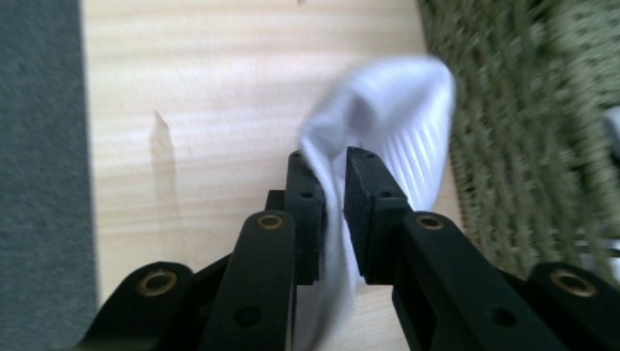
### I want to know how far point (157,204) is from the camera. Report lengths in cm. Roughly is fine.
14 centimeters.

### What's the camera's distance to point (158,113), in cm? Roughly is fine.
15 centimeters.

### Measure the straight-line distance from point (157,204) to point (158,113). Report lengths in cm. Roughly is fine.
4 centimeters.

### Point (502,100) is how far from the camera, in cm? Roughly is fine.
13 centimeters.

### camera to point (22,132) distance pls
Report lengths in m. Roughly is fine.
0.71 meters.

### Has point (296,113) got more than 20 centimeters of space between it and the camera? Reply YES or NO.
NO.

